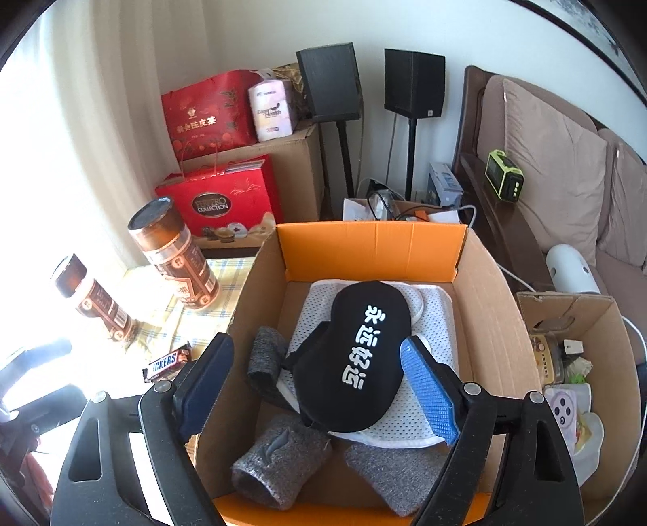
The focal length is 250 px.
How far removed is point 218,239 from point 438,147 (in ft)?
2.835

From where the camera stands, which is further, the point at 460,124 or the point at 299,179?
the point at 460,124

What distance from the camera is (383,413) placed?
0.178 metres

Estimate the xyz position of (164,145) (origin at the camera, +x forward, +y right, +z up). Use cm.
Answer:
(52.6, -41.8, 33.7)

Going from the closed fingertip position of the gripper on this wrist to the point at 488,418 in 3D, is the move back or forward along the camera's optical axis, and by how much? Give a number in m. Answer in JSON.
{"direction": "back", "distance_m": 0.078}

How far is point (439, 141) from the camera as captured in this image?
2.600 ft

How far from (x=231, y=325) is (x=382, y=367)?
0.141 meters

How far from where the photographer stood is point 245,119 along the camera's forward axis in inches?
20.51

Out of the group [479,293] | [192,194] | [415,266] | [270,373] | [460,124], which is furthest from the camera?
[460,124]

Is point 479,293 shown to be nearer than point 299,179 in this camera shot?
Yes

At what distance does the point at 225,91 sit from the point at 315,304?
0.536m

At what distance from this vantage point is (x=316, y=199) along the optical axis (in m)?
0.689

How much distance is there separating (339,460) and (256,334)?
14.7cm

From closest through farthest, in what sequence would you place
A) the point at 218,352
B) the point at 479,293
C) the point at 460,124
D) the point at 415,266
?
1. the point at 218,352
2. the point at 479,293
3. the point at 415,266
4. the point at 460,124

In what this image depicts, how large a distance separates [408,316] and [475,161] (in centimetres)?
73.1

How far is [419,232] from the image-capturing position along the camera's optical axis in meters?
0.270

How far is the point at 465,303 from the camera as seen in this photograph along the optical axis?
10.56 inches

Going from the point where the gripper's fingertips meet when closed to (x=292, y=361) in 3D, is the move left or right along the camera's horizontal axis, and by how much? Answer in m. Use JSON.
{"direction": "left", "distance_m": 0.024}

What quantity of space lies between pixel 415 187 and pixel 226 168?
30.17 inches

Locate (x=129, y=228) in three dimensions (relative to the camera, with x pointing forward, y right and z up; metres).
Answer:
(0.215, -0.207, 0.045)

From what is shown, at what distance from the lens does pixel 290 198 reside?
2.193 feet

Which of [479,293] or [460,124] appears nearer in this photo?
[479,293]

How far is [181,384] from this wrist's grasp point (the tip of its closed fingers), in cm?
7.7

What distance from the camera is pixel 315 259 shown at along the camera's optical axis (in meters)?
0.312

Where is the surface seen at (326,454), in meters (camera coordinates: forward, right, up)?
(0.174, 0.008, -0.162)

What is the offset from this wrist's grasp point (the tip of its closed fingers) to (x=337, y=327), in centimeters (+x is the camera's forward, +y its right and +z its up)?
(11.4, 1.9, -2.2)

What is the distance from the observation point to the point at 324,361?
20.9cm
